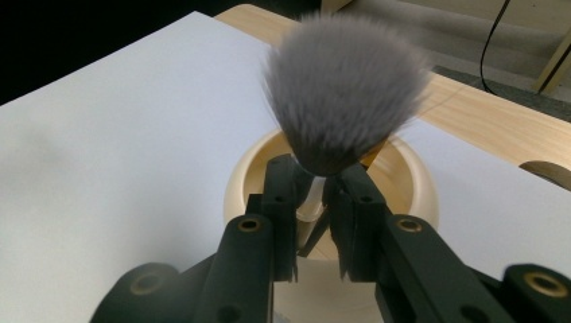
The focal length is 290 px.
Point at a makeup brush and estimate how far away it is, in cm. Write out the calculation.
Pixel: (340, 94)
Edge pixels: (283, 131), (397, 34)
Span in pixels = √((397 - 283)² + (131 - 34)²) = 150 px
Real span ≈ 3.8 cm
Depth = focal length × real span / span in pixels = 290 × 3.8 / 150 = 7.3 cm
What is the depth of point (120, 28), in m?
0.74
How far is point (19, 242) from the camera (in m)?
0.25
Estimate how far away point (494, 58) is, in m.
1.33
